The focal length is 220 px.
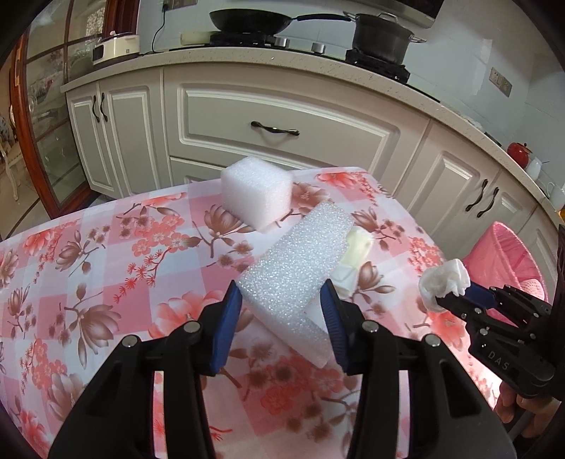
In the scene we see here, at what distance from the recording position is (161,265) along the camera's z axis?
0.200 metres

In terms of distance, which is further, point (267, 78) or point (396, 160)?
point (396, 160)

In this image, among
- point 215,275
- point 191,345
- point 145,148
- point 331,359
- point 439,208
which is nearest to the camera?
point 191,345

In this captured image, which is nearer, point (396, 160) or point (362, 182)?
point (362, 182)

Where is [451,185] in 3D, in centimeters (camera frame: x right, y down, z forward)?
(48.6, -13.4, 47.3)

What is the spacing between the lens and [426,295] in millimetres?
172

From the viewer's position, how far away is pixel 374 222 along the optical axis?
0.302 m

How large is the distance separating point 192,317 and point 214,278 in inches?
1.80

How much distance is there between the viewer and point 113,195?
0.917 m

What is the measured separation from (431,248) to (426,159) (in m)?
0.308

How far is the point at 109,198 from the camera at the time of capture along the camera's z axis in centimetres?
101.3

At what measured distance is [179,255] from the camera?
213 millimetres

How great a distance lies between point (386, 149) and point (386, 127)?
0.060m

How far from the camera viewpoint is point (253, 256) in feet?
0.750

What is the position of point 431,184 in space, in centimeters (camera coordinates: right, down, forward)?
(42.2, -13.4, 49.7)

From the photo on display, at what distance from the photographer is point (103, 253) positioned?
0.628ft

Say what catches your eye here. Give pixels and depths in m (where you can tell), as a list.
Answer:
- white foam block (255, 192): 0.215 m
- wok (253, 19)
- pink floral cloth (105, 247): 0.197 m
- long foam slab (296, 261): 0.116 m
- lidded pot (381, 36)

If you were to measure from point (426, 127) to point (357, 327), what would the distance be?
0.544 m
